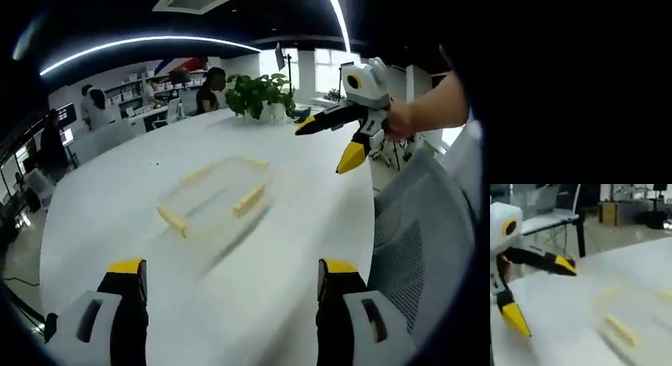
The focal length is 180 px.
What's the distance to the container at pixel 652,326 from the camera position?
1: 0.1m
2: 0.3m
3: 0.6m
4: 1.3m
2
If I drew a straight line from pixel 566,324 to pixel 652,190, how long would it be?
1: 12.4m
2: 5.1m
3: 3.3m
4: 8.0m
2
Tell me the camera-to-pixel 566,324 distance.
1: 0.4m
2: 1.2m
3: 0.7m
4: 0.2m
1
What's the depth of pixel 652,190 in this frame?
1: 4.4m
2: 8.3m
1
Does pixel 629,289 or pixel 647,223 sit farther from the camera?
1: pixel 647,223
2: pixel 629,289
1
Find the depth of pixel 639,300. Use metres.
0.4m
